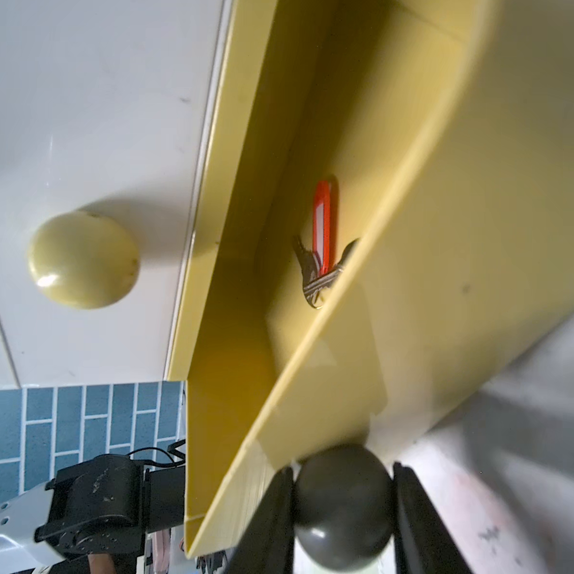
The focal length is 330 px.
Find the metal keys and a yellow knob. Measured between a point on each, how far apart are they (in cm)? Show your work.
Metal keys: at (325, 232), depth ≈ 16.5 cm
Yellow knob: at (85, 259), depth ≈ 9.1 cm
Offset in the image plane ≈ 6.8 cm
Depth offset = 16.5 − 9.1 = 7.4 cm
Total distance = √(offset in the image plane² + depth offset²) = √(6.8² + 7.4²) = 10.0 cm
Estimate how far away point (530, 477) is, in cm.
8.3
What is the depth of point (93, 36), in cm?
7.3
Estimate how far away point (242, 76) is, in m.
0.09
